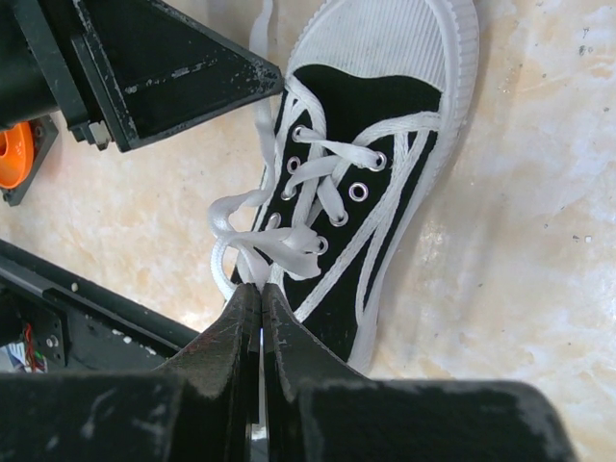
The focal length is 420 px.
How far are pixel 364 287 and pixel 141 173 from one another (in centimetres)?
22.1

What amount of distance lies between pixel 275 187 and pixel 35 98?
0.118m

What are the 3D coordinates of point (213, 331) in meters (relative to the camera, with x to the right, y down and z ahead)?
(-0.022, 0.023, 0.095)

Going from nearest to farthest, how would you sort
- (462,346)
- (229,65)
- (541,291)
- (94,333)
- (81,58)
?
(81,58), (229,65), (541,291), (462,346), (94,333)

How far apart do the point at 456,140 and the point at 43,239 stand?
421 mm

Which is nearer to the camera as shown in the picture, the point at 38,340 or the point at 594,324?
the point at 594,324

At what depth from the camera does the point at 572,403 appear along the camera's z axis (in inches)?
8.69

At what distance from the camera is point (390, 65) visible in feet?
0.591

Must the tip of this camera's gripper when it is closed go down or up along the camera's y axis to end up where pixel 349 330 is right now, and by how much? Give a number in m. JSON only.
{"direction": "down", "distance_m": 0.027}

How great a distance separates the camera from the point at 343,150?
186 millimetres

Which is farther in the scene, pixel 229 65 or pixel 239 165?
pixel 239 165

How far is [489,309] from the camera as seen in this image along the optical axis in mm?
229

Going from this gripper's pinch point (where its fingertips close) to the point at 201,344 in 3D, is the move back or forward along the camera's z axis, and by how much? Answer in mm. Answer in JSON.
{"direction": "back", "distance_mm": 60}

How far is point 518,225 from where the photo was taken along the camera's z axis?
21.3 centimetres

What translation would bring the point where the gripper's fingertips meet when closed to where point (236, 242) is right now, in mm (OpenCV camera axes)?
(-12, -17, 20)

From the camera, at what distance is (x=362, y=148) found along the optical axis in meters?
0.181

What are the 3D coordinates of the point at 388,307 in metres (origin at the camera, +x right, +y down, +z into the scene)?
(0.048, 0.046, 0.256)

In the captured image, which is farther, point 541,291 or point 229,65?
point 541,291

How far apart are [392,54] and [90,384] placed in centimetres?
17.8

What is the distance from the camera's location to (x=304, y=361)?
0.080m

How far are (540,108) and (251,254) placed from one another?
0.147 meters

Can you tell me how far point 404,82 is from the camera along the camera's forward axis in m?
0.180

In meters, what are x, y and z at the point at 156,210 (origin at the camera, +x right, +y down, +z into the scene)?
(-0.124, -0.017, 0.331)

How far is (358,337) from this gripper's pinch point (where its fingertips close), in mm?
84

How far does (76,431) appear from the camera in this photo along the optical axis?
0.029 meters

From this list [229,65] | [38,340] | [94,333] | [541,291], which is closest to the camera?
[229,65]

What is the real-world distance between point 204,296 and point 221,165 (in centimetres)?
10.9
